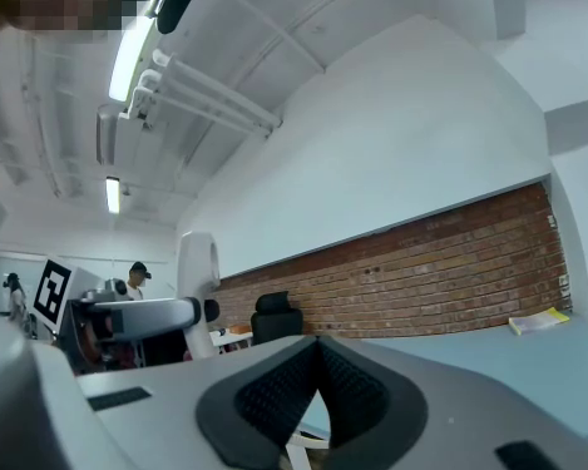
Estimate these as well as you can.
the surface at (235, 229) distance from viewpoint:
223cm.
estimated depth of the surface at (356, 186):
114cm.
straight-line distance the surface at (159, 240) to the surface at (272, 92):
436cm.
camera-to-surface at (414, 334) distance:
87cm.
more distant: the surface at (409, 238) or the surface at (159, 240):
The surface at (159, 240).
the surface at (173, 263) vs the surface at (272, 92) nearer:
The surface at (272, 92).
